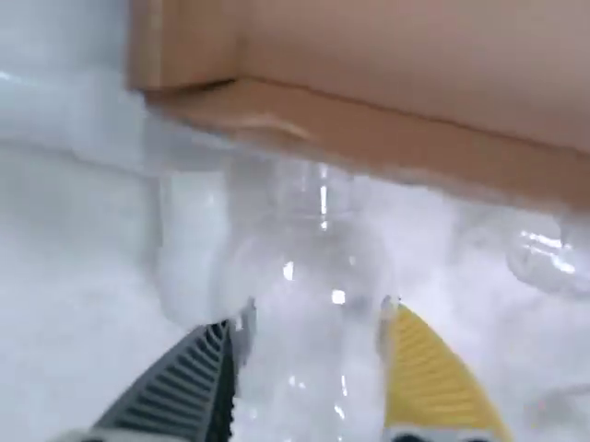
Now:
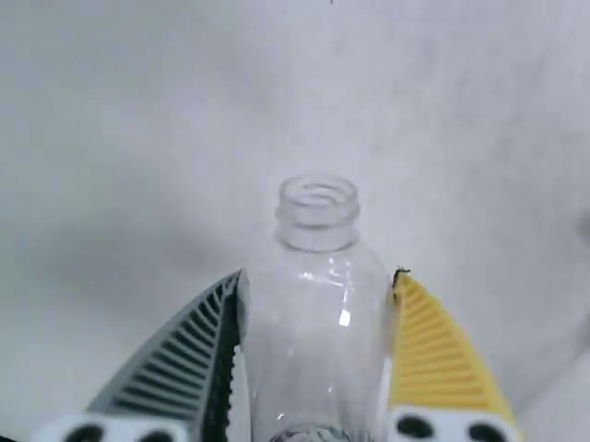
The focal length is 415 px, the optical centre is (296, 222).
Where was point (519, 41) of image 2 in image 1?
out of view
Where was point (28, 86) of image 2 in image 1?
out of view
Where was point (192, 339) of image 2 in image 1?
on the gripper
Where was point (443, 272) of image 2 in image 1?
out of view
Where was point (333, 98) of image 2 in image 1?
out of view
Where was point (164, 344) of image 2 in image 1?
on the gripper
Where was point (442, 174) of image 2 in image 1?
out of view
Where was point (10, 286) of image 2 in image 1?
out of view
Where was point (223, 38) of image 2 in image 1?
out of view
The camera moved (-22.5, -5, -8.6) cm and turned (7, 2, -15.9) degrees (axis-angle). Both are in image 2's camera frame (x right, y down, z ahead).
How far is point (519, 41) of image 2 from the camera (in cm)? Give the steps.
Match in image 1: out of view, so can't triangulate
Estimated depth ≈ 17.6 cm
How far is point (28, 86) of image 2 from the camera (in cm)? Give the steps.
Match in image 1: out of view, so can't triangulate
Estimated depth ≈ 18.7 cm
